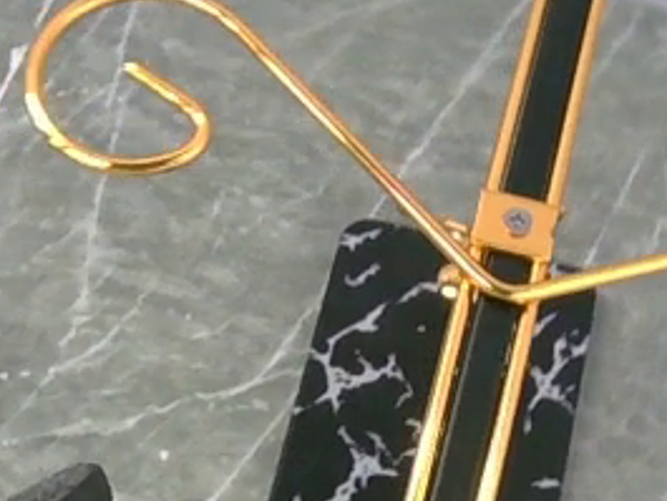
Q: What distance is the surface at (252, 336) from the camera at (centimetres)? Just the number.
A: 52.9
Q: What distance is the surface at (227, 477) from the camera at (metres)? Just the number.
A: 0.498
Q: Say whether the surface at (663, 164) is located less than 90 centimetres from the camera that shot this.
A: yes
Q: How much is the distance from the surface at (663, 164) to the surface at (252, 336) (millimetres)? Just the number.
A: 257
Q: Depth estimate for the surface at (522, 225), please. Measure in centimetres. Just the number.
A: 24.1
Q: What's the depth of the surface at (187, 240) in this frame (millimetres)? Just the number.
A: 552
